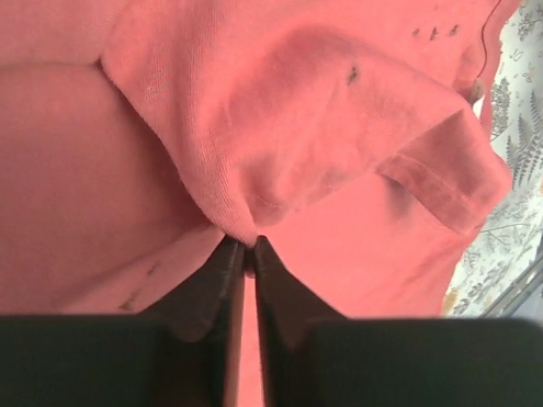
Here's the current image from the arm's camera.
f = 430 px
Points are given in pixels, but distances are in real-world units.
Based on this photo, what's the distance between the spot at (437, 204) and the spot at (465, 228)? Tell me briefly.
approx 18 mm
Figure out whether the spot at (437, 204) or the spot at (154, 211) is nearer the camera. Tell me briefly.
The spot at (154, 211), by the look of it.
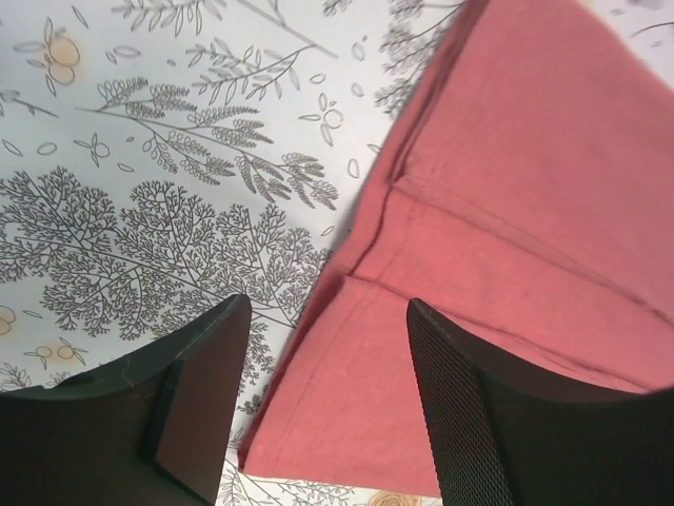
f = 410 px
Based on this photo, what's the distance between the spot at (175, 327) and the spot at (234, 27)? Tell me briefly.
approx 135 mm
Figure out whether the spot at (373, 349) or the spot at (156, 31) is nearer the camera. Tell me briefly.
The spot at (156, 31), by the look of it.
